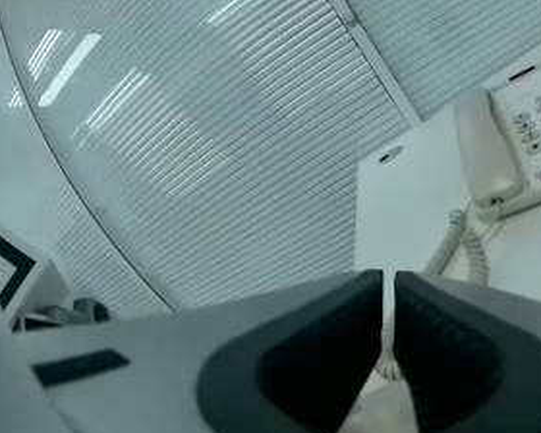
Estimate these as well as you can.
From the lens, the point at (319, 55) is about 64.8 centimetres away.
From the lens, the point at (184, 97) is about 81.1 centimetres away.
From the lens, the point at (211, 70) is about 75.1 centimetres away.
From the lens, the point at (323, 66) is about 65.9 centimetres away.
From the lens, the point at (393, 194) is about 44.6 centimetres away.
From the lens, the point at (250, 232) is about 95.3 centimetres away.
